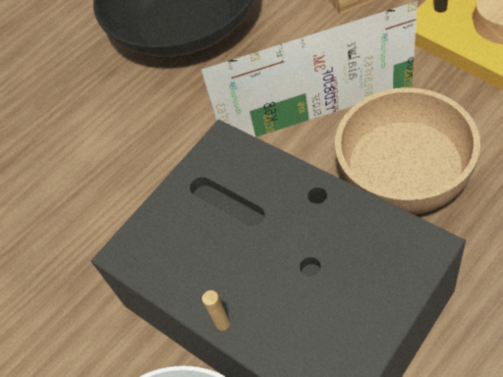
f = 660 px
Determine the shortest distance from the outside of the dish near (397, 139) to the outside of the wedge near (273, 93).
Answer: 1.7cm
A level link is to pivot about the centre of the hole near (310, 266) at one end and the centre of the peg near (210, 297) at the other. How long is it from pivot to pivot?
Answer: 4.0cm
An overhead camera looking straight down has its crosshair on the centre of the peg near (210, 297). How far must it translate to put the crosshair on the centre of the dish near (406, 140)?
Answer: 12.6cm
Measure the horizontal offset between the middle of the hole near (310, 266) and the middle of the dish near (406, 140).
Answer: 8.8cm
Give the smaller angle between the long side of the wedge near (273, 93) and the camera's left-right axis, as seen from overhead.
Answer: 16 degrees
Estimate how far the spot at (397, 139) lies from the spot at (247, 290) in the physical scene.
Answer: 12.7cm
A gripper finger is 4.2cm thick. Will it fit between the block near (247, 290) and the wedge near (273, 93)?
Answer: Nope
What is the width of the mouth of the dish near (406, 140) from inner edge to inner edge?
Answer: 6.1cm
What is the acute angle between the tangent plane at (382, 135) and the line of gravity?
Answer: 90 degrees
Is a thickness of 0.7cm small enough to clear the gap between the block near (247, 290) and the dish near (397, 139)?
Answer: Yep
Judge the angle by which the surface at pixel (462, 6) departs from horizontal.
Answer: 0 degrees
